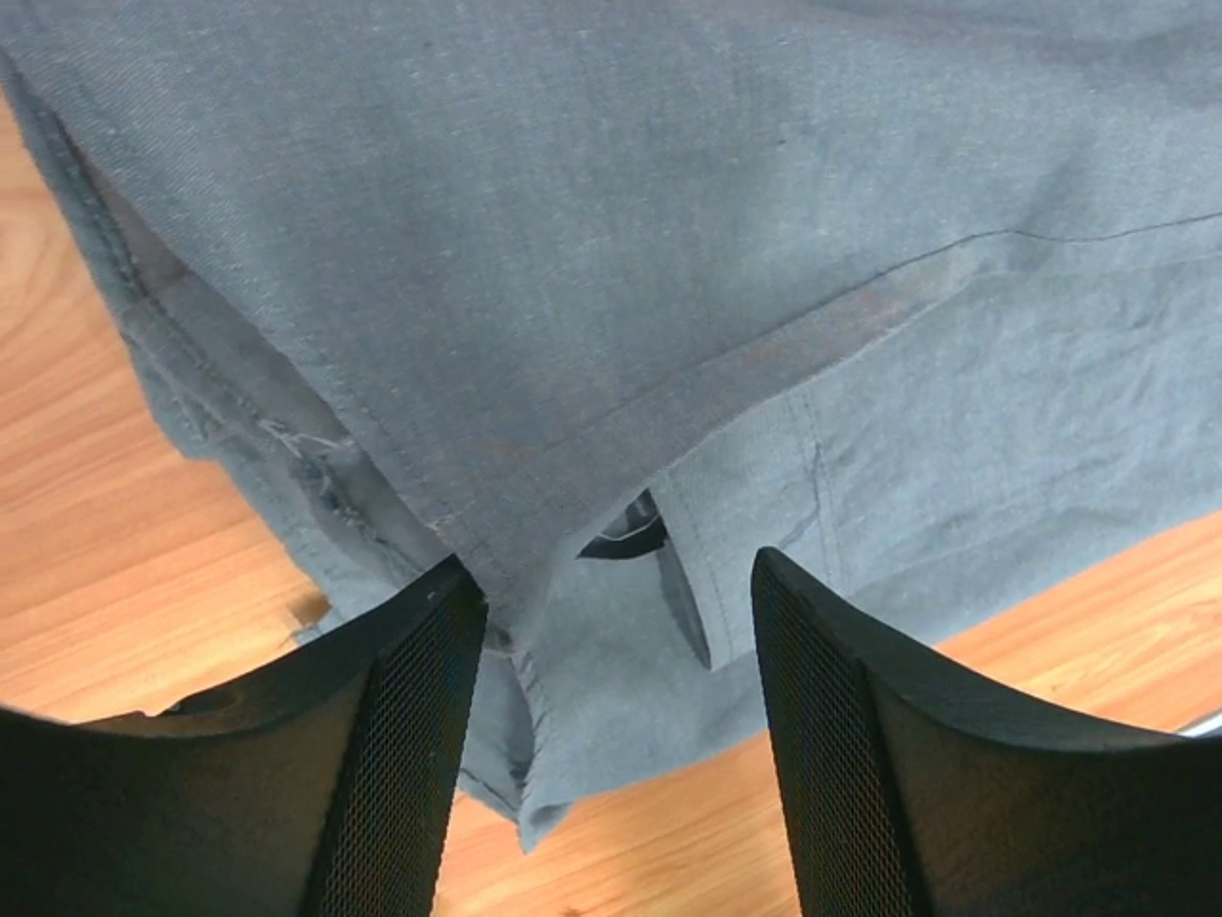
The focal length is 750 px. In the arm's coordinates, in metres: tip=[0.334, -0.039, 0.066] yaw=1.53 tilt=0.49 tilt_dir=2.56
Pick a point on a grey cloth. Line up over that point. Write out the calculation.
Grey cloth: at (850, 277)
Where the gripper would land: (606, 541)
Gap right in the image ≈ 0.058 m
Gap up in the image ≈ 0.049 m
Image right, in the arm's axes = (cos(yaw), sin(yaw)) = (cos(1.53), sin(1.53)) = (0.041, 0.999)
Image up, in the arm's axes = (-sin(yaw), cos(yaw)) = (-0.999, 0.041)
Move = gap right * image right + gap up * image up = 0.058 * (0.041, 0.999) + 0.049 * (-0.999, 0.041) = (-0.047, 0.060) m
Goal = tip + move = (0.334, -0.039) + (-0.047, 0.060) = (0.287, 0.021) m
Length of the move = sqrt((-0.047)^2 + 0.060^2) = 0.076 m
Lined up before moving (within 0.02 m)? 0.076 >= 0.02, so no
